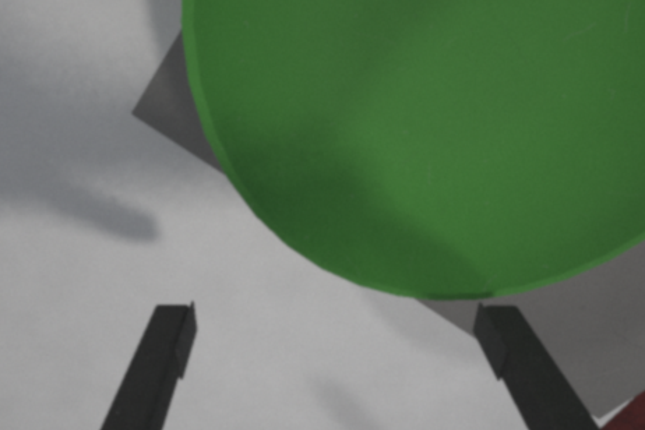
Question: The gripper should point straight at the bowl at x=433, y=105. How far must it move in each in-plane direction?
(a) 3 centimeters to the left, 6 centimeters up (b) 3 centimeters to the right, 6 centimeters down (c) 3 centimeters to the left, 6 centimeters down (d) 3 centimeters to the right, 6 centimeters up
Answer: (d) 3 centimeters to the right, 6 centimeters up

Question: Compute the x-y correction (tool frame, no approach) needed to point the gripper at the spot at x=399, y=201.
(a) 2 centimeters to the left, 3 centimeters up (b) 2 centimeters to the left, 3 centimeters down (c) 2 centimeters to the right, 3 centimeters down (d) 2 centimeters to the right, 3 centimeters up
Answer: (d) 2 centimeters to the right, 3 centimeters up

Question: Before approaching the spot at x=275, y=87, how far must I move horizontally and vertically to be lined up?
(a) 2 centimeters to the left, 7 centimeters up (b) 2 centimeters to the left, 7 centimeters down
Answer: (a) 2 centimeters to the left, 7 centimeters up

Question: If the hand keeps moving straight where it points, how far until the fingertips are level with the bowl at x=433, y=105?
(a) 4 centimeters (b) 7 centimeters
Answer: (a) 4 centimeters

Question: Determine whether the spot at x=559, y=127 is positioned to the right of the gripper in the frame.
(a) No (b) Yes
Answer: (b) Yes

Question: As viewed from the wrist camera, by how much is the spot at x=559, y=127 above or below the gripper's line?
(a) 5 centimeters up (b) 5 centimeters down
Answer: (a) 5 centimeters up

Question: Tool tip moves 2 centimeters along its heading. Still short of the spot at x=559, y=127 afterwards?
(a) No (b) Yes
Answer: (b) Yes

